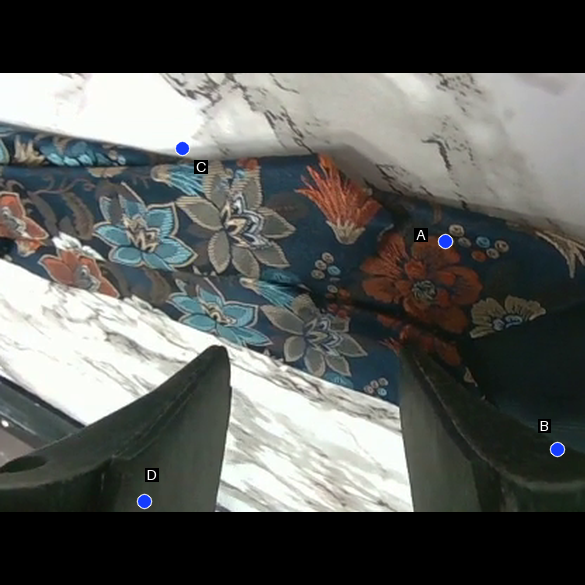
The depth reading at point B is 75 mm.
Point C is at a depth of 148 mm.
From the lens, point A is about 118 mm away.
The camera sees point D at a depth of 83 mm.
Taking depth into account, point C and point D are 95 mm apart.
